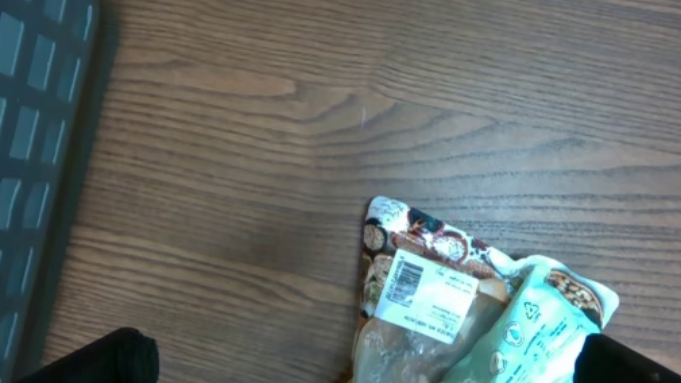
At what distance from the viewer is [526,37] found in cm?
27.8

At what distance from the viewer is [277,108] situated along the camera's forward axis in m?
0.290

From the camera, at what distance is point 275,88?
29.1 cm

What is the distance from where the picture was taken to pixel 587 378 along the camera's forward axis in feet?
0.289

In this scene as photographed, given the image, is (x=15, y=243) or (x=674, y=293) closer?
(x=15, y=243)

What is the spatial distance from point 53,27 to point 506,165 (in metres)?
0.262

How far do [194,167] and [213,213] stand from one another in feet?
0.108

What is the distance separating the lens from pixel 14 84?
209 millimetres

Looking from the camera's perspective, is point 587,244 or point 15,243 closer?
point 15,243

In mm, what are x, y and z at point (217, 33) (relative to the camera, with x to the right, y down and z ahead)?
(-82, -106, 298)

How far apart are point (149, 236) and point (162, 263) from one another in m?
0.020

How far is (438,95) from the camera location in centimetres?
28.0

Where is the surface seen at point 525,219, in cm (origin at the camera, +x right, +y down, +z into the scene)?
(11.6, 1.7, 26.8)

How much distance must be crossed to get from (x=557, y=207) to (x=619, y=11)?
0.439ft

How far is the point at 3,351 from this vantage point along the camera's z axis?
239mm

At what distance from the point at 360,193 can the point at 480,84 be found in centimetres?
10.4

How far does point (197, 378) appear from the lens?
279 mm

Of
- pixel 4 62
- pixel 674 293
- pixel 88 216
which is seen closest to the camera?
pixel 4 62

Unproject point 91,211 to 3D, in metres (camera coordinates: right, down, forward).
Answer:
(-0.164, 0.013, 0.295)

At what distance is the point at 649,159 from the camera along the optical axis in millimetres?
264

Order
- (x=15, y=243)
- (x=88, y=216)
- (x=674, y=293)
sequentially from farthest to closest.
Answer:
(x=88, y=216), (x=674, y=293), (x=15, y=243)

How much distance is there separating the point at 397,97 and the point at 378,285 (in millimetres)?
121
